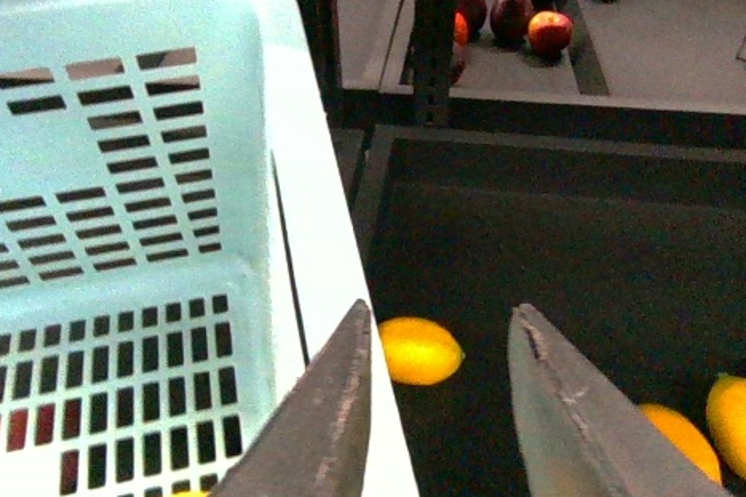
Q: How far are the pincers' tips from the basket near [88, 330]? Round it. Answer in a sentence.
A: Right now, the basket near [88, 330] is 33 cm from the gripper tips.
